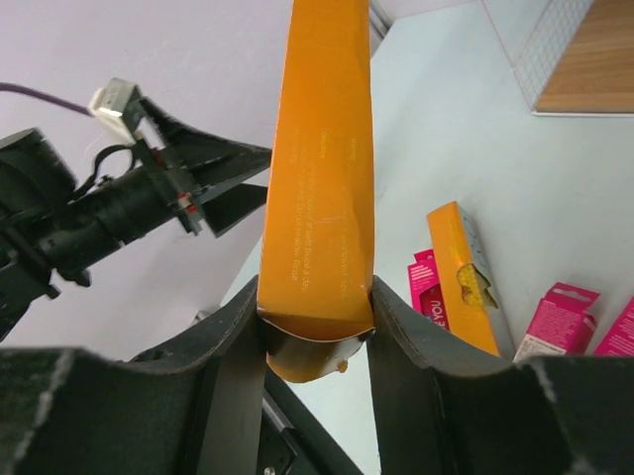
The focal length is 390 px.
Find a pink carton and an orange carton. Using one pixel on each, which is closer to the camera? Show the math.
Pink carton: pixel (562, 327), depth ≈ 32.7 cm
Orange carton: pixel (318, 247), depth ≈ 13.2 cm
Comparison: 13.2 < 32.7
Answer: orange carton
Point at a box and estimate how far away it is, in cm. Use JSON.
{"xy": [428, 302], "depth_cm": 42.8}
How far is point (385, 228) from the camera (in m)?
0.563
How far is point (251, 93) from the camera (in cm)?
73.7
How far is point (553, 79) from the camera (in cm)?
46.7
